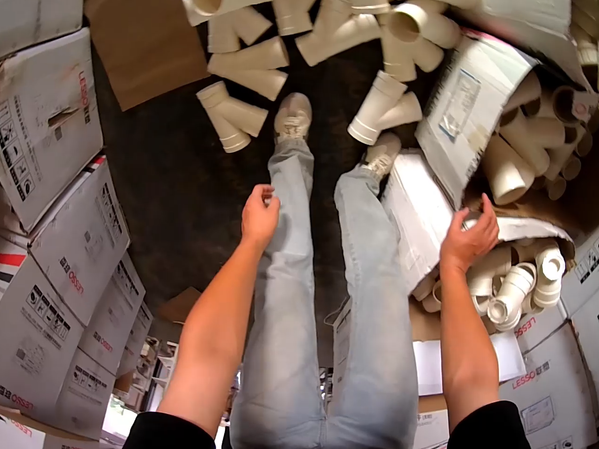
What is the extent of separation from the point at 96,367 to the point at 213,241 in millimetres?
806

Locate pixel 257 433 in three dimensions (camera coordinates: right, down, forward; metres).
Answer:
(-0.065, 0.344, 0.372)

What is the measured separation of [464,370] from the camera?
30.5 centimetres

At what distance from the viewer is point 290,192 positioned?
2.180 ft

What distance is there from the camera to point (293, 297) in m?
0.488

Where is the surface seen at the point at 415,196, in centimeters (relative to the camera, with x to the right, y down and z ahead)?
(28.0, -6.4, 64.7)

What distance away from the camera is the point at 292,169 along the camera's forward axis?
0.691 m

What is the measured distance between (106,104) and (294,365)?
920 mm

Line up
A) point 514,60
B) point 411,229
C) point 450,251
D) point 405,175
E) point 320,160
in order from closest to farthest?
point 514,60
point 450,251
point 411,229
point 405,175
point 320,160

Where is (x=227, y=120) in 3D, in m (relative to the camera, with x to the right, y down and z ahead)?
(-0.191, -0.274, 0.703)

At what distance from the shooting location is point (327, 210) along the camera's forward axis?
104.1cm

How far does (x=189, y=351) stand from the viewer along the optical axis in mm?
300

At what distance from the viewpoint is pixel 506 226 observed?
1.563ft

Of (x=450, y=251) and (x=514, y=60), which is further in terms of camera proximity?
(x=450, y=251)

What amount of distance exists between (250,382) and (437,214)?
1.645 ft

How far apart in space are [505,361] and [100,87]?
60.96 inches

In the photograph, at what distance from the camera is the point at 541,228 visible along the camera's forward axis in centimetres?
47.1

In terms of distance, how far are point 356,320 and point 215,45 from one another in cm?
68.8

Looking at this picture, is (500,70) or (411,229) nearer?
(500,70)

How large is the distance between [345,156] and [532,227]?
0.569 meters

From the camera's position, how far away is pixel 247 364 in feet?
1.509

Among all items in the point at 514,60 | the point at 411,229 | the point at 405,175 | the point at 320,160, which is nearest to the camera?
the point at 514,60

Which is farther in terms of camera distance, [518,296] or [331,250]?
[331,250]
